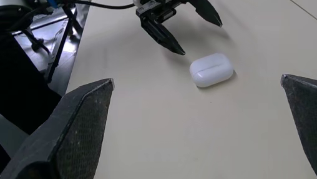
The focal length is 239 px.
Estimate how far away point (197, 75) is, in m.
0.304
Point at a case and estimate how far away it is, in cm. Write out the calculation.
Position in the image: (211, 70)
Edges: (191, 77), (230, 62)
Size in the image = sqrt((230 - 191)**2 + (77 - 62)**2) = 42 px
Physical size ~ 5.4 cm
Depth = focal length * physical size / size in the image = 239 * 5.4 / 42 = 30.7 cm
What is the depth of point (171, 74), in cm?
34.6
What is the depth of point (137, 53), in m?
0.412
